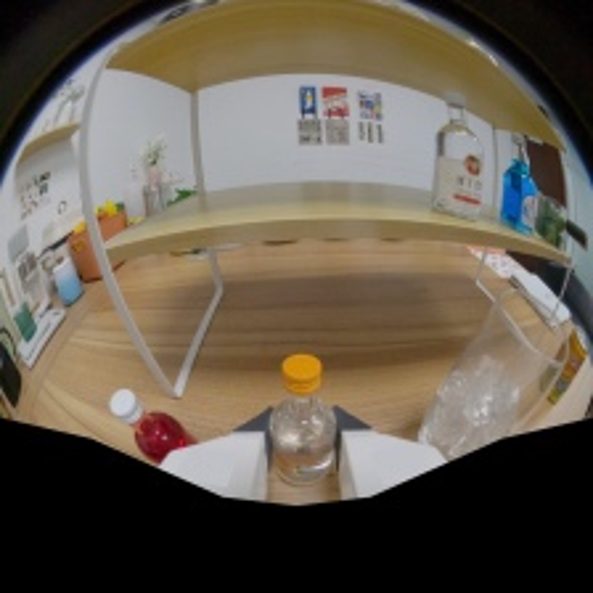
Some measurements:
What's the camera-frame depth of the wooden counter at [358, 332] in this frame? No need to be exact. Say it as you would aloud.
Twenty-seven centimetres.

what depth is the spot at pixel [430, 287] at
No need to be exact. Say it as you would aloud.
Thirty-four centimetres.

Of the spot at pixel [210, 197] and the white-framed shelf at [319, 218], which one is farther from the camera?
The spot at pixel [210, 197].

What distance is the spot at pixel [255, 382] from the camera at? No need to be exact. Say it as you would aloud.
Twenty-one centimetres.

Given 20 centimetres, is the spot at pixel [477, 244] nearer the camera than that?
Yes.

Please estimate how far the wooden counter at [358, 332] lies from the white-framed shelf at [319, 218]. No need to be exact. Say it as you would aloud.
Nineteen centimetres.

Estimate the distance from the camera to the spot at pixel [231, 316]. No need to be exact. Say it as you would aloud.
Thirty centimetres.

